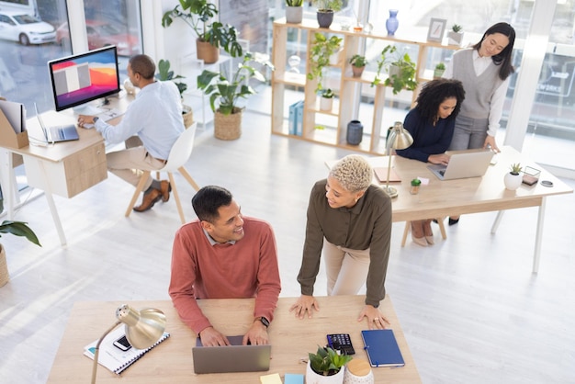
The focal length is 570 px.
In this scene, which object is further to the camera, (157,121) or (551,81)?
(551,81)

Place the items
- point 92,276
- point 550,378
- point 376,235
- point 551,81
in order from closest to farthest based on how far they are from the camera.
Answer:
1. point 376,235
2. point 550,378
3. point 92,276
4. point 551,81

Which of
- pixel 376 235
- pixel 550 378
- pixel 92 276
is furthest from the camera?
pixel 92 276

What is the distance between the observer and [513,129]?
5.43m

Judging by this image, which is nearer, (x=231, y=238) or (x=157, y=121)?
(x=231, y=238)

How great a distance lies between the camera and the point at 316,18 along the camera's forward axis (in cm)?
576

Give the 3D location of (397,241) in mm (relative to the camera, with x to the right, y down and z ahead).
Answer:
(841, 377, 4398)

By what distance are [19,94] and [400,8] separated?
11.2ft

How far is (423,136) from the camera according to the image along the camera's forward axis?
12.8 feet

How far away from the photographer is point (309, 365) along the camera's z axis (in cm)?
204

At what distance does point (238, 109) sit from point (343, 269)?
323 centimetres

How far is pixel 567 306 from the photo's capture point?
378 centimetres

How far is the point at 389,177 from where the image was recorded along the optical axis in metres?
3.64

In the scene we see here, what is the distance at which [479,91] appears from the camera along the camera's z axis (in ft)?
13.5

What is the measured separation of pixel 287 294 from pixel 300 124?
266 cm

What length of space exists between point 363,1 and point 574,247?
113 inches

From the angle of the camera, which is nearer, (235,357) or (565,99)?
(235,357)

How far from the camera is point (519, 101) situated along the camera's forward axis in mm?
5289

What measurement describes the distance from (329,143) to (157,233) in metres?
2.26

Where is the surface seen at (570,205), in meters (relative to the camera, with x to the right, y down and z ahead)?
(2.48, 0.12, 5.03)

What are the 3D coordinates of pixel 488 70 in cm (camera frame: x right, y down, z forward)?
(140, -85, 402)

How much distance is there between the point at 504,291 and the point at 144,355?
264 centimetres

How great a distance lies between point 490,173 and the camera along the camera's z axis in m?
3.86
